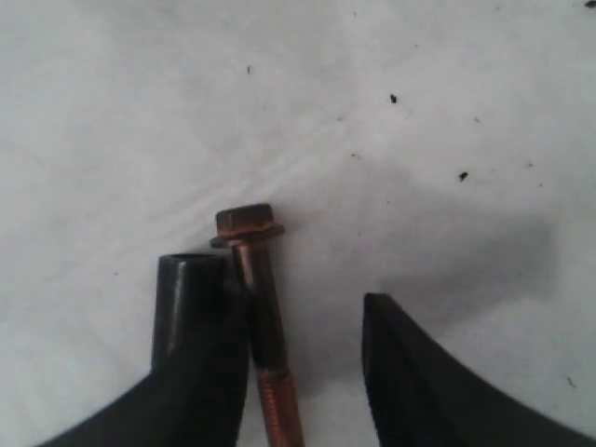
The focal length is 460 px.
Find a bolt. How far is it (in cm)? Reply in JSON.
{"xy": [245, 227], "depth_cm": 11.2}
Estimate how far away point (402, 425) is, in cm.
8.3
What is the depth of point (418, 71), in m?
0.13
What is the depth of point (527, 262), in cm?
13.2
